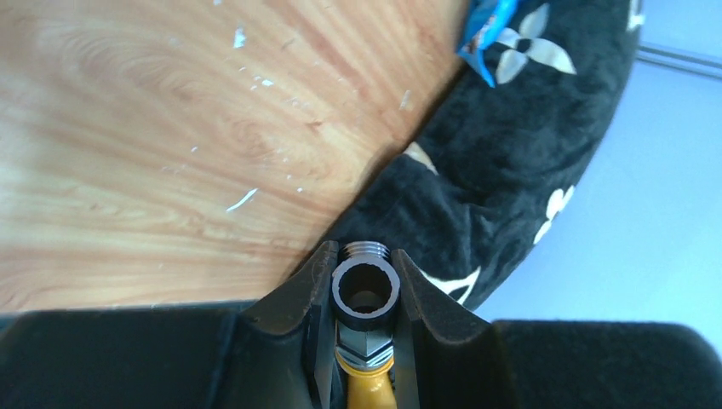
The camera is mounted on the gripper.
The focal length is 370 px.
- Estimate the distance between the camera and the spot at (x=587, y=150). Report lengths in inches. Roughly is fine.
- 21 in
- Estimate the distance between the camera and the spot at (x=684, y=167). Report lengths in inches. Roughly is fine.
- 27 in
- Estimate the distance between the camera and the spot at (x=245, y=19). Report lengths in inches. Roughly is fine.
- 10 in
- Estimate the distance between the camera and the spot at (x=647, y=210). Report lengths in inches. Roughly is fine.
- 28 in
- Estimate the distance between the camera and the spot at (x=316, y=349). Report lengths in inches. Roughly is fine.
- 3 in
